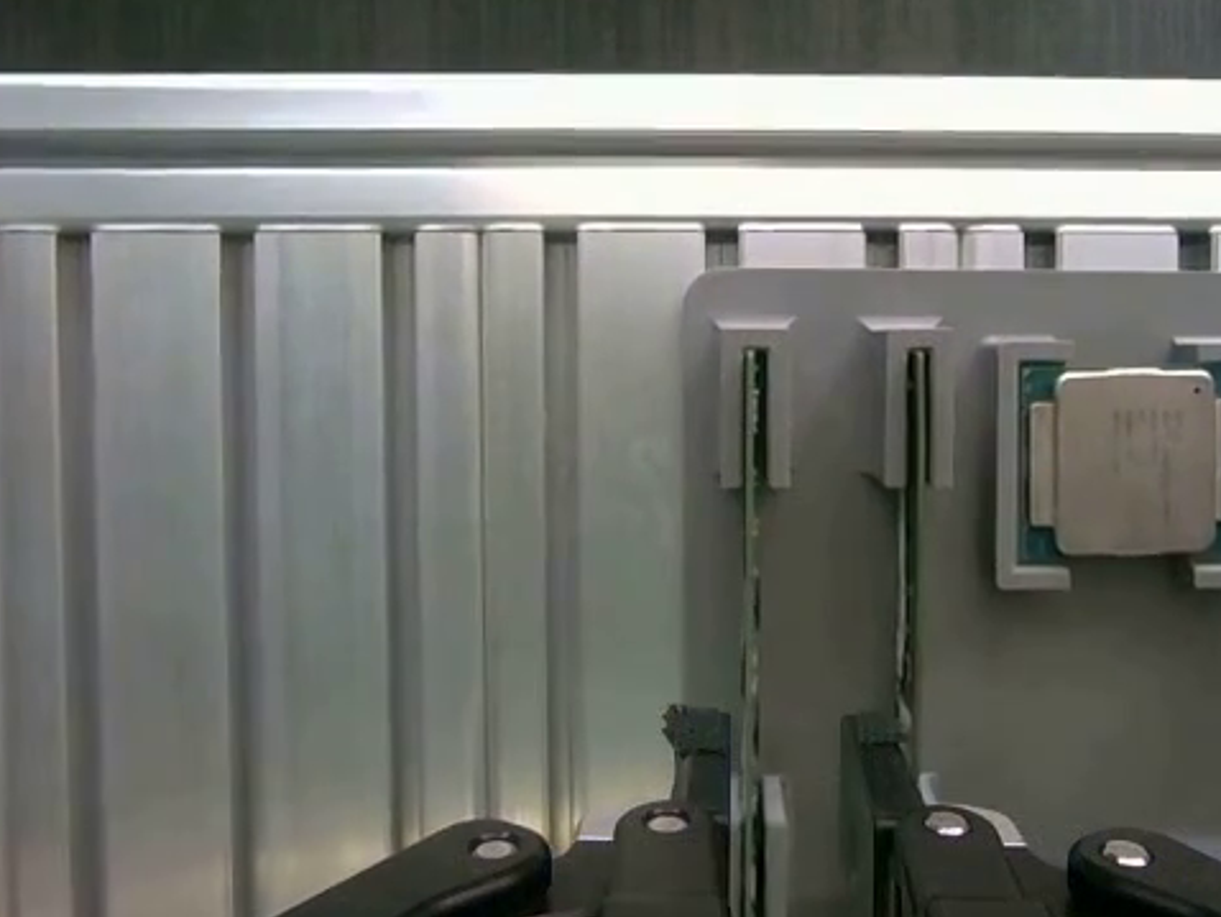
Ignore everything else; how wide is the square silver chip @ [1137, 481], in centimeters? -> roughly 3.8 cm
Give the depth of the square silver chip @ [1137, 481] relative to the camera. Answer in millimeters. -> Maybe 232 mm.
